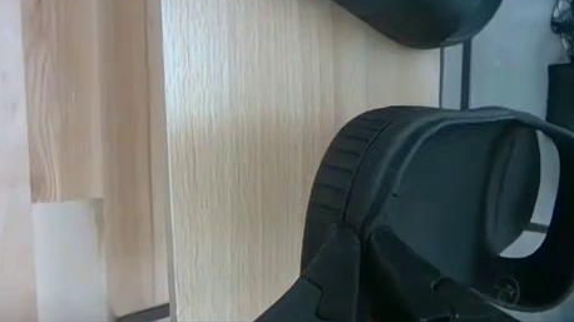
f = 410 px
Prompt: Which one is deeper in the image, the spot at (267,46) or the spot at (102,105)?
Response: The spot at (102,105).

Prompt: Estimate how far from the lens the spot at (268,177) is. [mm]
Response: Approx. 217 mm.

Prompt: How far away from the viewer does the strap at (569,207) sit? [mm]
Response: Approx. 183 mm.

